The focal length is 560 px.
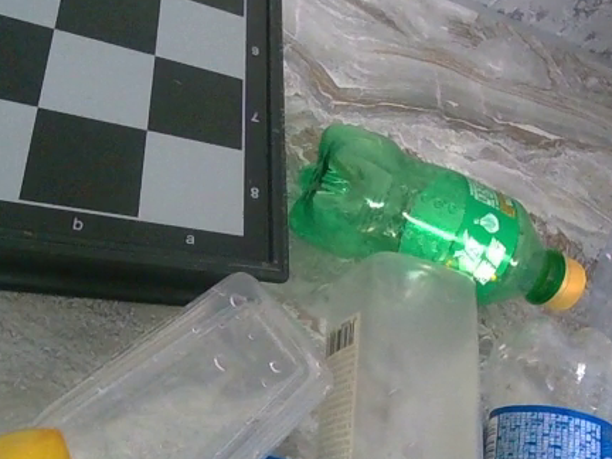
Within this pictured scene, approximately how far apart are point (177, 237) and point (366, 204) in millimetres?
84

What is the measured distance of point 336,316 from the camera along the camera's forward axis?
25.0 centimetres

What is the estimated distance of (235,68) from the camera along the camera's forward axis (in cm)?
26.2

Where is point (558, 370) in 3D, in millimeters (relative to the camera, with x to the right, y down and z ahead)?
(115, 64, 243)

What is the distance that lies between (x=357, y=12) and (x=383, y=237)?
201 millimetres

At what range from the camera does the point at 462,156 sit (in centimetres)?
36.2

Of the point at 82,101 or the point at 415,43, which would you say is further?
the point at 415,43

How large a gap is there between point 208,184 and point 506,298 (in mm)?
161

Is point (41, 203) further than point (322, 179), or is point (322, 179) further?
point (322, 179)

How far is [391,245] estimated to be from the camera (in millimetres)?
253

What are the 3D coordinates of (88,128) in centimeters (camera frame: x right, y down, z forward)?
(-8.3, -3.9, 21.8)

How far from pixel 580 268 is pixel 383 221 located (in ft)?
0.404

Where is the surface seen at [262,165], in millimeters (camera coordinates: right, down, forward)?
(-18, -28, 244)

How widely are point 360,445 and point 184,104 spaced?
6.15 inches

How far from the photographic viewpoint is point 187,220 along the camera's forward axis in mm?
218

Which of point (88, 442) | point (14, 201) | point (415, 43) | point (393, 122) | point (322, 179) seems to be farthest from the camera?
point (415, 43)

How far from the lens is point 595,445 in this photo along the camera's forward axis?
0.224 m

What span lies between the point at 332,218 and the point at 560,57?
33.3cm

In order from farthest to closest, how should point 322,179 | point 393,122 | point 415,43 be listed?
point 415,43 → point 393,122 → point 322,179

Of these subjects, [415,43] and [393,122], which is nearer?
[393,122]

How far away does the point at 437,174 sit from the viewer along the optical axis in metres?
0.261

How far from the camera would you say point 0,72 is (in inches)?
8.43

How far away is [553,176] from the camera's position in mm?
392
